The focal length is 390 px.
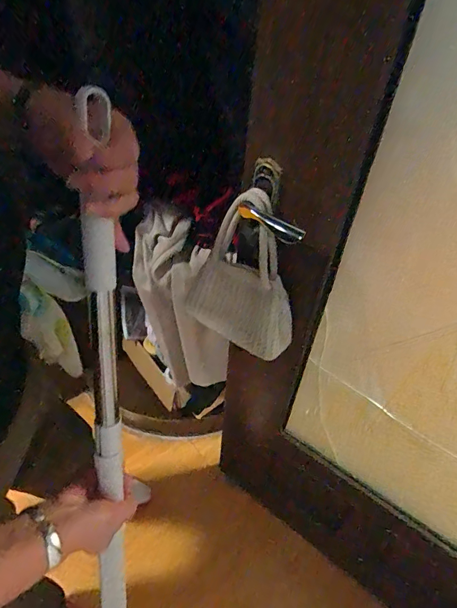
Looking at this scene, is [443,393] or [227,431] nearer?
[443,393]

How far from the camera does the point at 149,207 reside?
0.76m

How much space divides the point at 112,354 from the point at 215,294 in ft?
0.82

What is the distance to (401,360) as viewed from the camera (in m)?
0.55

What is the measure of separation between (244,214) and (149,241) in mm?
318

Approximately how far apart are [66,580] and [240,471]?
500 millimetres

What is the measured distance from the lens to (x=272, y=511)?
1.10m

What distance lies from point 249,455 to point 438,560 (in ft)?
1.67

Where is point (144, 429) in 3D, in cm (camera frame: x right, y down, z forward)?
(-26.5, 39.7, 122.0)

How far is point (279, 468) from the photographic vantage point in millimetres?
1100

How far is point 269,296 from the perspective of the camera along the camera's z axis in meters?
0.57

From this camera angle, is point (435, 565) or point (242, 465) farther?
point (242, 465)

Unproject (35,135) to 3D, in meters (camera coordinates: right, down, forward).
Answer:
(-0.151, -0.132, 0.302)

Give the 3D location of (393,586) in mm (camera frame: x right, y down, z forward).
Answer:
(396, 680, 928)

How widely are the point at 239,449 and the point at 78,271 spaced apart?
36.68 inches

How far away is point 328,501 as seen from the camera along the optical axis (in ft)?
3.43

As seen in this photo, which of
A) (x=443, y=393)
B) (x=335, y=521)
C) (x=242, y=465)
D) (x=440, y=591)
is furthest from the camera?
(x=242, y=465)

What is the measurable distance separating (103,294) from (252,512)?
986 mm

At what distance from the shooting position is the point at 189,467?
1.17 meters

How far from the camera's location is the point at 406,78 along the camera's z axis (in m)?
0.20

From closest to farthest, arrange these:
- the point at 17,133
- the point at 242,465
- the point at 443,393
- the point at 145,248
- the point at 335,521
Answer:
1. the point at 17,133
2. the point at 443,393
3. the point at 145,248
4. the point at 335,521
5. the point at 242,465

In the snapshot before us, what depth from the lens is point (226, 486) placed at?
1.14m

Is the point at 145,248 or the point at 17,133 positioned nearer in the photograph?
the point at 17,133
